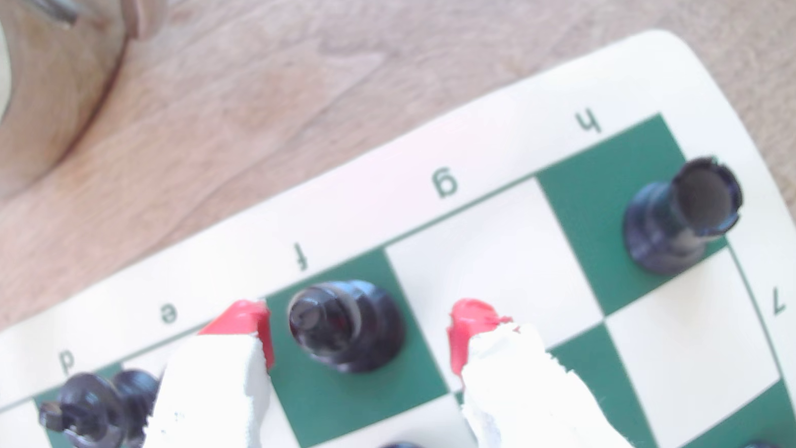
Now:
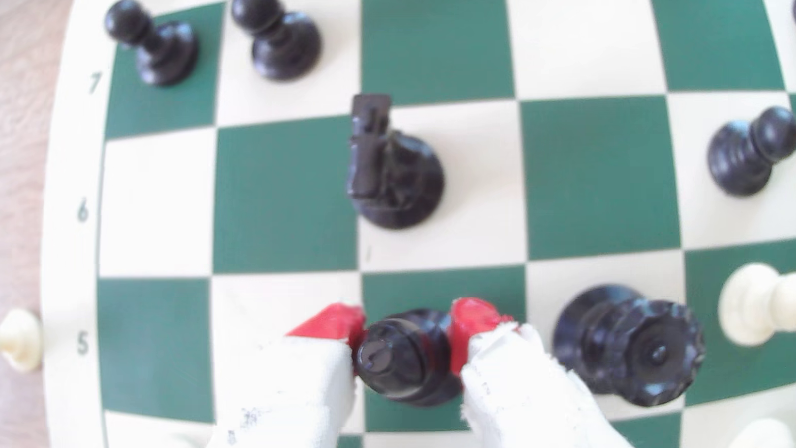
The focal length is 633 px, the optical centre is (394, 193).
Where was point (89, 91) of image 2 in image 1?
out of view
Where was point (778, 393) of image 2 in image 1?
out of view
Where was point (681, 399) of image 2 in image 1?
out of view
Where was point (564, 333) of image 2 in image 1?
out of view
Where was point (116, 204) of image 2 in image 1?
out of view
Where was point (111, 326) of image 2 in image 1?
out of view
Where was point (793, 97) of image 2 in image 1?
out of view
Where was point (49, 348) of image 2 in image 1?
out of view
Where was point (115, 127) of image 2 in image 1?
out of view
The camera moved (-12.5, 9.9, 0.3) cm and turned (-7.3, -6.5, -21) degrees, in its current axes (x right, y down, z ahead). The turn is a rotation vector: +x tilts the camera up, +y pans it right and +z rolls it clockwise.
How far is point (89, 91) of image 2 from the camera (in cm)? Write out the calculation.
Same point in image 1: out of view, so can't triangulate
Depth ≈ 16.7 cm
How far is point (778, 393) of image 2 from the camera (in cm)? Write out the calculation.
Same point in image 1: out of view, so can't triangulate
Depth ≈ 11.9 cm
